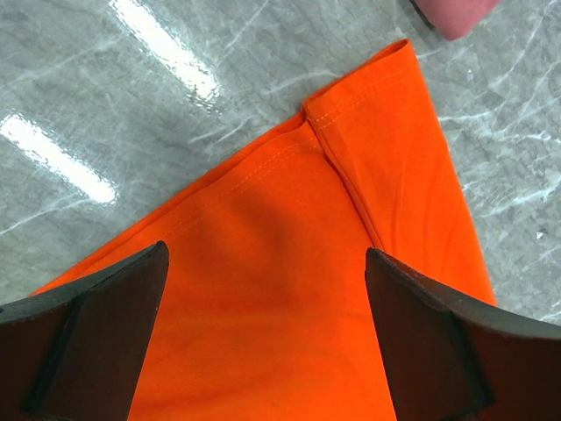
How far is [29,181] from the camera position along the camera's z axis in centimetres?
18.8

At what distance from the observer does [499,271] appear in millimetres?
320

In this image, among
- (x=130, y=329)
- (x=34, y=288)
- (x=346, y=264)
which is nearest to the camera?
(x=130, y=329)

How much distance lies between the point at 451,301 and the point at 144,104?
0.183 m

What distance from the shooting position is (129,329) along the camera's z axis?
112mm

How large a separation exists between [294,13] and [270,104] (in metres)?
0.055

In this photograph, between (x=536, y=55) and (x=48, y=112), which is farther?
(x=536, y=55)

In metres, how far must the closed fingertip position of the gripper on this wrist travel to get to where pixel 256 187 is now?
0.082

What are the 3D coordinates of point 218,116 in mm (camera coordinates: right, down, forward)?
(-37, -59, 209)

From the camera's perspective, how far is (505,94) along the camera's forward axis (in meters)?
0.268

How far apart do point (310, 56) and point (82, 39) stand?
0.422 ft

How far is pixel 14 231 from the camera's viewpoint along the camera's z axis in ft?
0.632

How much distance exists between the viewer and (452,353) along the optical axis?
0.242ft

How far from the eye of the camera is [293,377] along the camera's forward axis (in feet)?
0.913

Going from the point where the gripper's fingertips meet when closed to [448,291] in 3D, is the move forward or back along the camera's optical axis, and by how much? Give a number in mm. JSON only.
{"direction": "back", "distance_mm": 54}

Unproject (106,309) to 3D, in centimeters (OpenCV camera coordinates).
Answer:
(-4.9, 2.8, 9.7)

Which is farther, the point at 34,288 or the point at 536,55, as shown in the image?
the point at 536,55

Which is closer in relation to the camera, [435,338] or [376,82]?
[435,338]

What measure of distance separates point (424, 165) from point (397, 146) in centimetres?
2.9

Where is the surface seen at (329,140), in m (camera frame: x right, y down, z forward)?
(0.033, -0.047, 0.224)

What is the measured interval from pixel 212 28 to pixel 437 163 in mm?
183

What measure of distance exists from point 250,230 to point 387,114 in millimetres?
122

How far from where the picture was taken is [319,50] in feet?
0.708

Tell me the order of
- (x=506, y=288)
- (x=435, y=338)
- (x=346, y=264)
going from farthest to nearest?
(x=506, y=288), (x=346, y=264), (x=435, y=338)

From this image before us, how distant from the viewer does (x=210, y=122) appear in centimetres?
20.8

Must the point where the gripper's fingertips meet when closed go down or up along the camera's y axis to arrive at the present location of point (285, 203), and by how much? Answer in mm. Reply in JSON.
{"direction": "up", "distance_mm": 24}

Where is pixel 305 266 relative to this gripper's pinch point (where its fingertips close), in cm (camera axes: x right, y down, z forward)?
(2.5, 2.1, 10.2)
